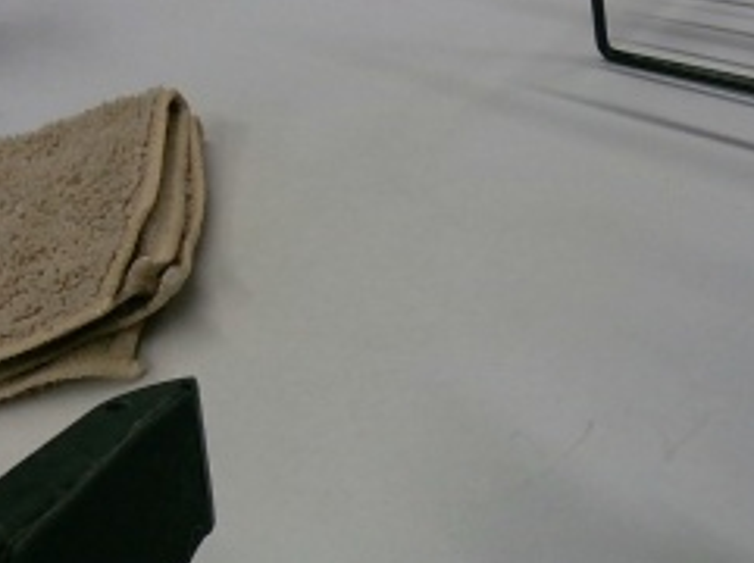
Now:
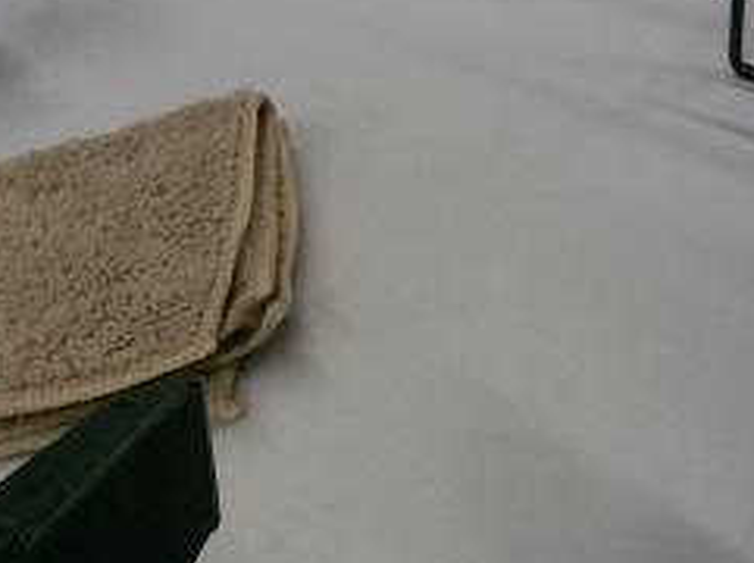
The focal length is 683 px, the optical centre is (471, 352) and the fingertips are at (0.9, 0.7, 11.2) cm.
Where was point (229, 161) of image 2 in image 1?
[139, 149]
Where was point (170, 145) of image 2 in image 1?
[87, 139]
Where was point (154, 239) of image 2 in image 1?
[68, 222]
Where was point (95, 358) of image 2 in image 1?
[4, 325]
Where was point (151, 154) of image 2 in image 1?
[70, 149]
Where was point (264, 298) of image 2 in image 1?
[162, 265]
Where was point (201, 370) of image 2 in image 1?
[107, 333]
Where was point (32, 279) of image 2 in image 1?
out of view
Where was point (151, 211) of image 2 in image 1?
[67, 198]
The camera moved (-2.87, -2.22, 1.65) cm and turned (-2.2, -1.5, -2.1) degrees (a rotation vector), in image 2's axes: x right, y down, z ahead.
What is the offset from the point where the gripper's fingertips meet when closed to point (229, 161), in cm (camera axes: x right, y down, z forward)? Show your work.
Match in image 1: (139, 149)
Lens distortion: small
Without the rotation = (139, 149) rotated by (2.2, 1.5, 2.1) degrees = (165, 111)
Disparity in x = 165 - 229 = -64 px
Pixels from centre = 165 - 471 = -306 px
Depth = (focal length · move right - pixels from centre · move ahead) / disparity = (683 · (-2.87) - (-306) · 1.65) / (-64) = (-1960.21 - (-504.9)) / (-64) = -1455.31 / (-64) = 22.7 cm
Right of the camera = (x - centre x) · depth / focal length = (229 - 471) · 22.7 / 683 = -8.0 cm
Down from the camera = (y - centre y) · depth / focal length = (161 - 352) · 22.7 / 683 = -6.3 cm
Offset = (right, down, depth) - fingertips = (-8.0, -6.3, 22.7) - (0.9, 0.7, 11.2) = (-8.9, -7.0, 11.5) cm
Would the fingertips close on that exact spot? no
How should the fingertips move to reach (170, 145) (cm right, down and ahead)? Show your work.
Match in image 1: (87, 139)
Lens distortion: small
Without the rotation = (87, 139) rotated by (2.2, 1.5, 2.1) degrees = (114, 99)
Disparity in x = 114 - 170 = -56 px
Pixels from centre = 114 - 471 = -357 px
Depth = (focal length · move right - pixels from centre · move ahead) / disparity = (683 · (-2.87) - (-357) · 1.65) / (-56) = (-1960.21 - (-589.05)) / (-56) = -1371.16 / (-56) = 24.5 cm
Right of the camera = (x - centre x) · depth / focal length = (170 - 471) · 24.5 / 683 = -10.8 cm
Down from the camera = (y - centre y) · depth / focal length = (145 - 352) · 24.5 / 683 = -7.4 cm
Offset = (right, down, depth) - fingertips = (-10.8, -7.4, 24.5) - (0.9, 0.7, 11.2) = (-11.7, -8.1, 13.3) cm
Would the fingertips close on that exact spot? no
